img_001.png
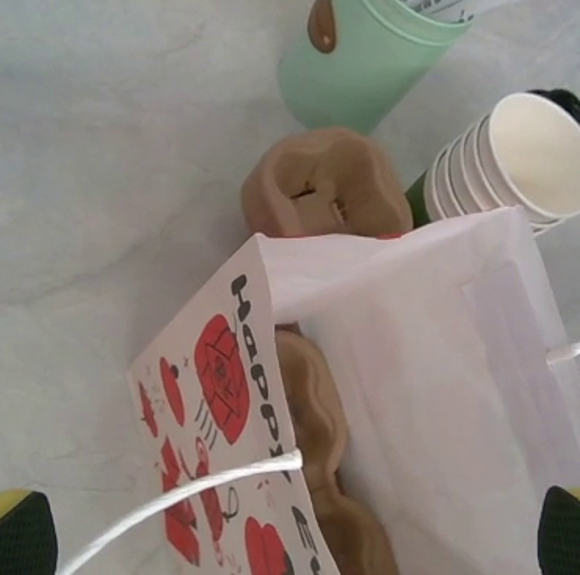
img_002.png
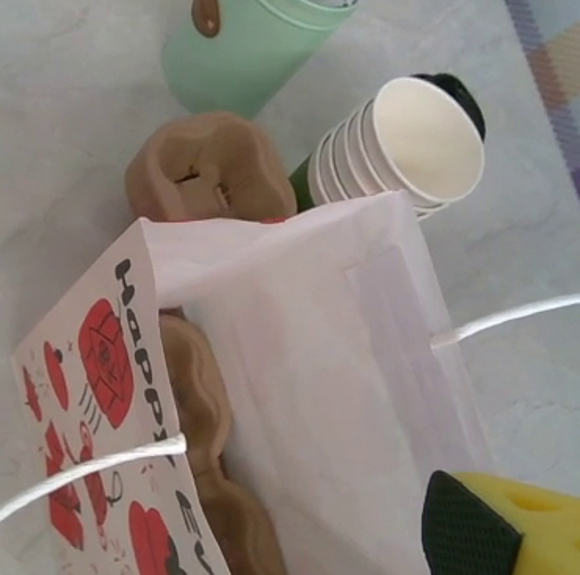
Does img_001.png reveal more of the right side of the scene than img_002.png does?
no
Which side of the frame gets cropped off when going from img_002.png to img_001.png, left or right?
right
